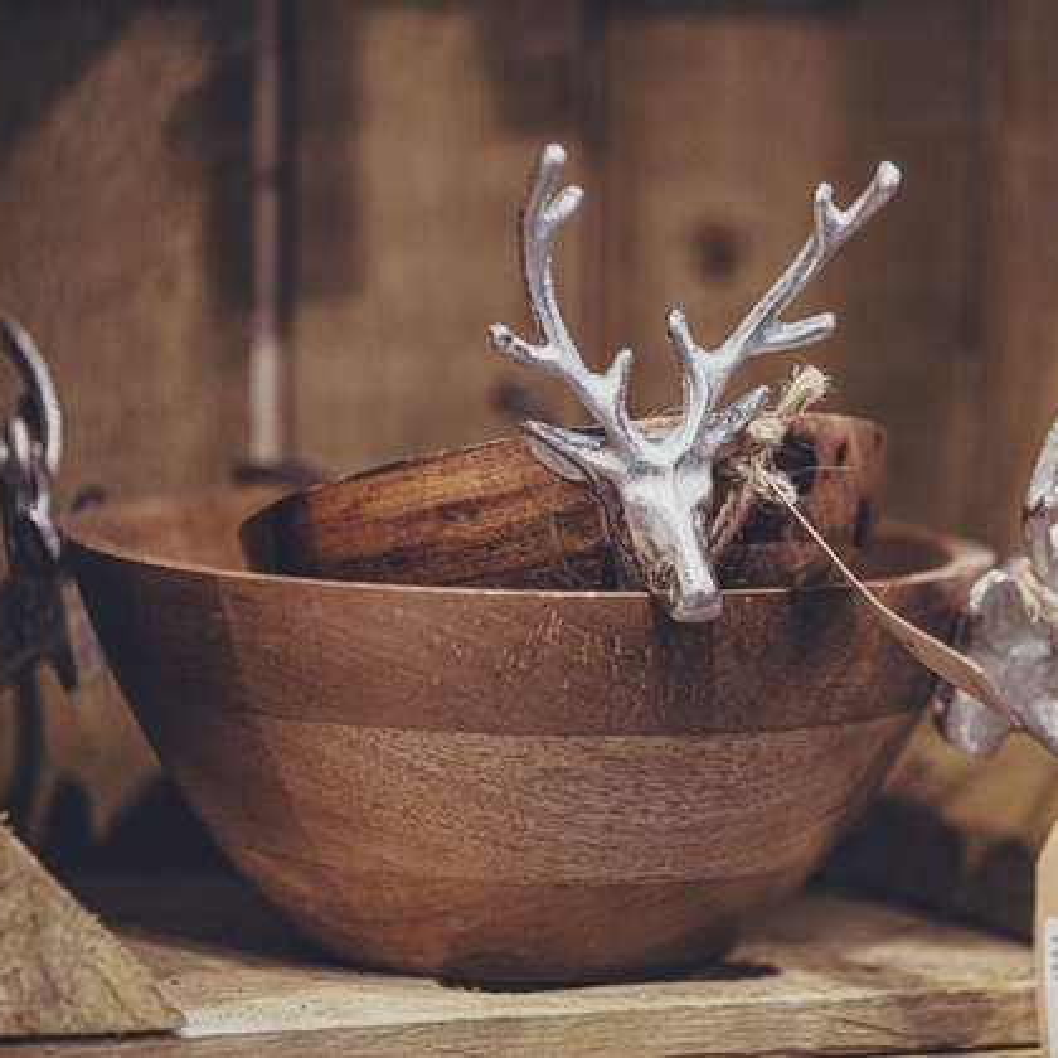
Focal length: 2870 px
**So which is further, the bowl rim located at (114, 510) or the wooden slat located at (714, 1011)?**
The bowl rim.

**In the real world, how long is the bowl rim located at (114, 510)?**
11.5 inches.

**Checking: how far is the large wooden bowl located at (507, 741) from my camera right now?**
31.3 inches.

